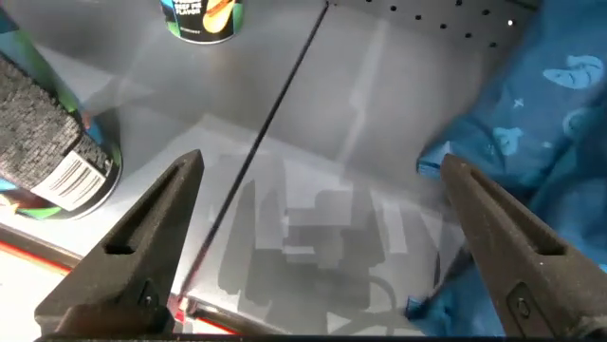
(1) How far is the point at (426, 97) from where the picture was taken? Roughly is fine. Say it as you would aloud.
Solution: Twenty-seven centimetres.
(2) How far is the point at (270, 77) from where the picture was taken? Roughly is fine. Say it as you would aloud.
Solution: Twenty-six centimetres.
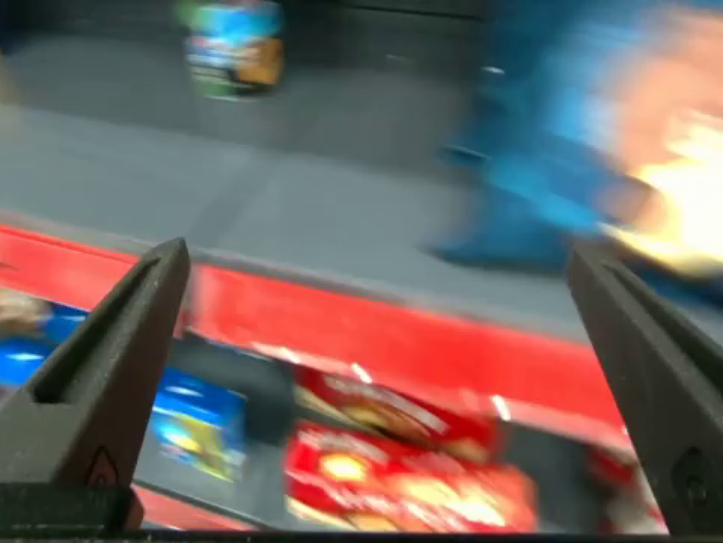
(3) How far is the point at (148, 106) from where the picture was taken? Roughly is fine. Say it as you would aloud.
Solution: Forty-one centimetres.
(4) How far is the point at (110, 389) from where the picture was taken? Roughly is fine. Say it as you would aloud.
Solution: Eight centimetres.
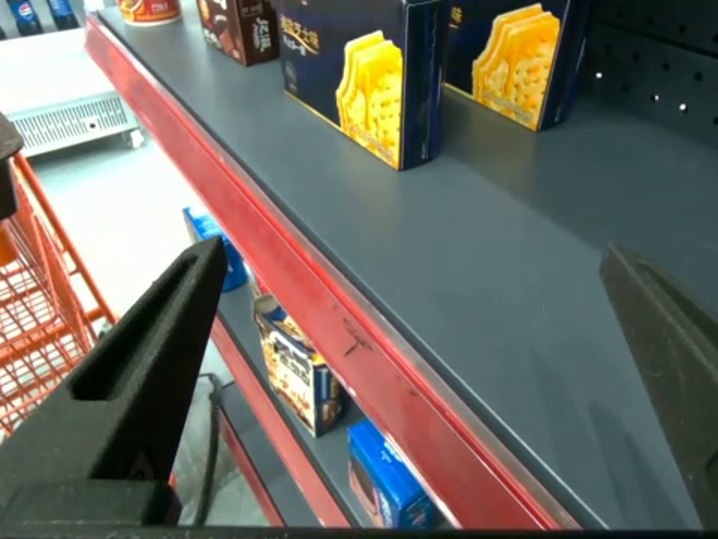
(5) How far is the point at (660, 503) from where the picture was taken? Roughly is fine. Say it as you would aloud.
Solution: Eighteen centimetres.
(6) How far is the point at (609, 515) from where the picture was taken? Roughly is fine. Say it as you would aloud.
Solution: Eighteen centimetres.
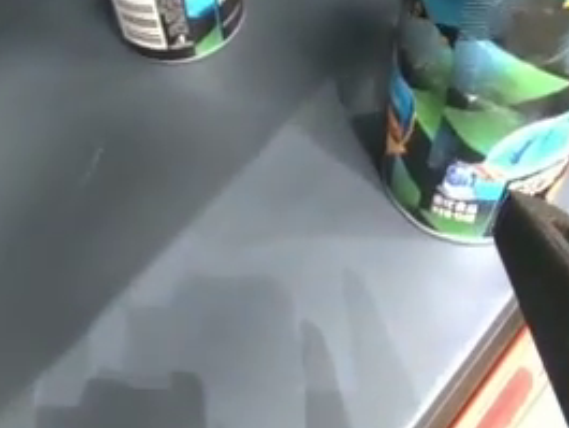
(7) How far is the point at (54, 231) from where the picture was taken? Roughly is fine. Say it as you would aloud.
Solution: Thirty centimetres.
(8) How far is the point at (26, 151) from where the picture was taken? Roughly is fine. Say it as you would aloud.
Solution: Thirty-two centimetres.
